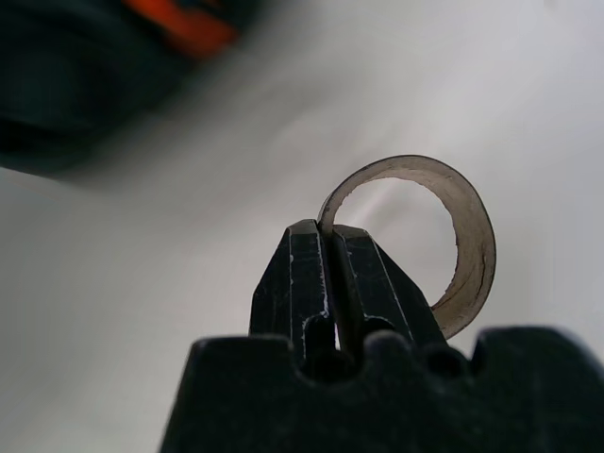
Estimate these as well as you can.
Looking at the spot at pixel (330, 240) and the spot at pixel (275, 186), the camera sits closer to the spot at pixel (330, 240).
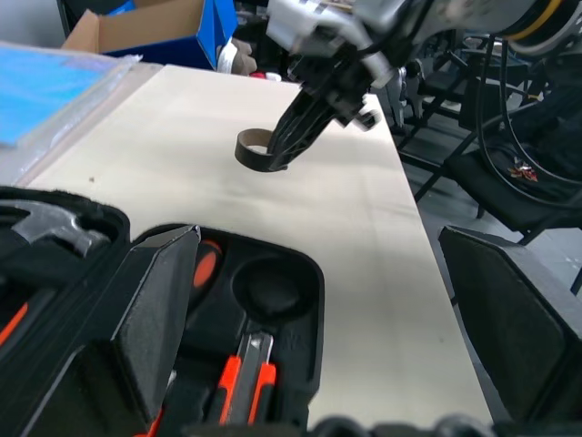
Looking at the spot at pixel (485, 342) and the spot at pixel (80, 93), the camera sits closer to the spot at pixel (485, 342).
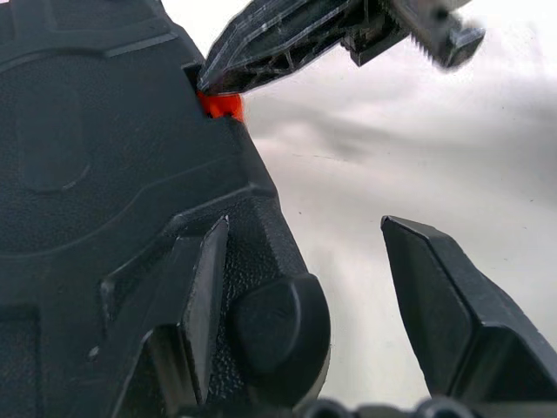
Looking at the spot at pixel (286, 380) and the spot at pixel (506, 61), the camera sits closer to the spot at pixel (286, 380).
